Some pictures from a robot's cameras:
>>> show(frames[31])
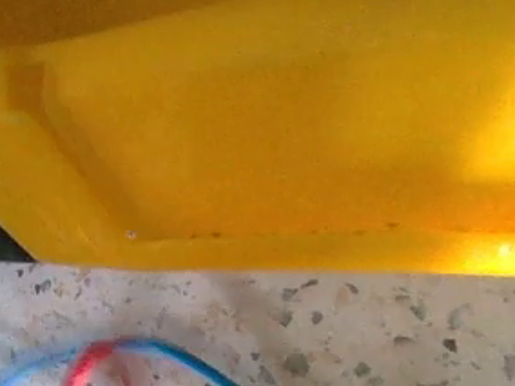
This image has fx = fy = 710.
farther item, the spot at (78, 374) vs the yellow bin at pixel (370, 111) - The spot at (78, 374)
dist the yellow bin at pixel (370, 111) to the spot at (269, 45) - 0.8 centimeters
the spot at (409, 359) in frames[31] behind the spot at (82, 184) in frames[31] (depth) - 2.9 centimeters
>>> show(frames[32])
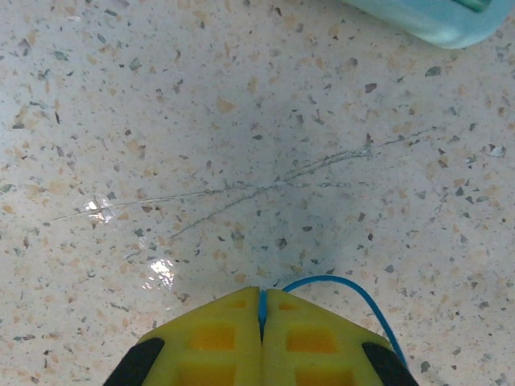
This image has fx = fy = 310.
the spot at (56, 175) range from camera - 9.4 centimeters
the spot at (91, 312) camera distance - 10.2 centimeters
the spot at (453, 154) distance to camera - 9.4 centimeters
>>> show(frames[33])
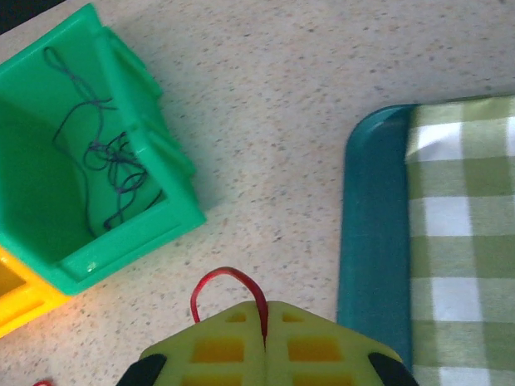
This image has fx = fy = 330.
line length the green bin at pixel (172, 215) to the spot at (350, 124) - 14.4 centimeters
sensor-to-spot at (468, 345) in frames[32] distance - 10.5 centimeters
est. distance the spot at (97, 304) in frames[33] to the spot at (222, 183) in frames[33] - 14.3 centimeters
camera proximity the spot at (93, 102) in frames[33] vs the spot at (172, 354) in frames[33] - The spot at (172, 354) in frames[33]
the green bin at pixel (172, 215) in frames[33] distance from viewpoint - 22.0 centimeters
